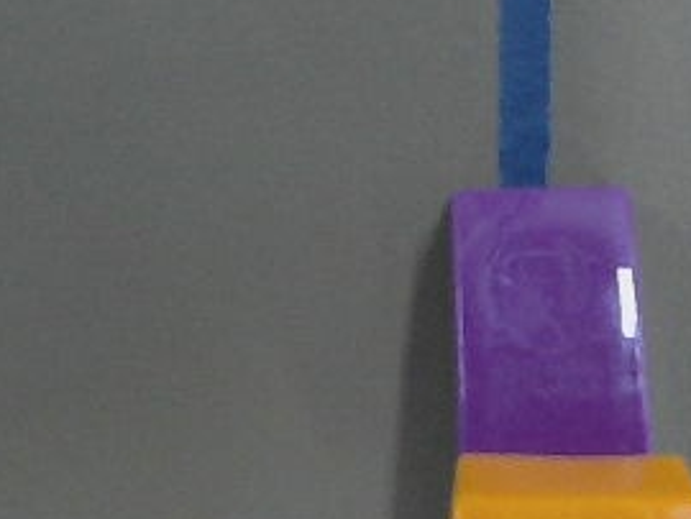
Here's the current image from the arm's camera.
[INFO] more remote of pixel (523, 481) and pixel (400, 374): pixel (400, 374)
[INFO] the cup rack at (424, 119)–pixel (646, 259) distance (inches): no cup rack in view
